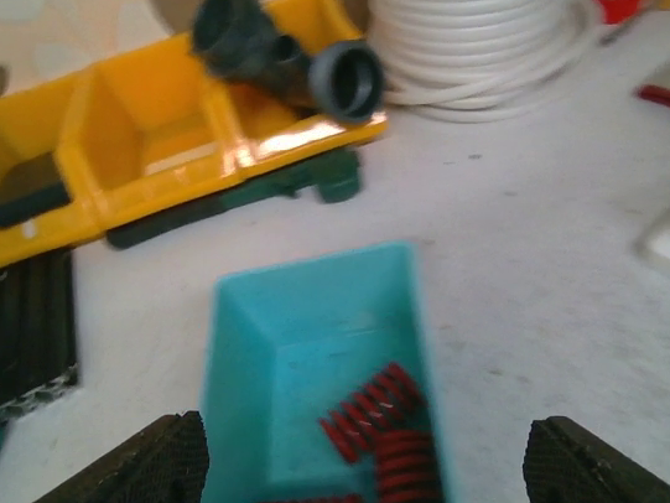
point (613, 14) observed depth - 41.3 cm
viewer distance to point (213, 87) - 38.0 cm
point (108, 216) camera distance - 38.6 cm
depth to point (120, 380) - 32.7 cm
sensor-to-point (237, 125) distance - 37.9 cm
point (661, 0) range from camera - 41.2 cm
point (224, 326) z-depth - 25.1 cm
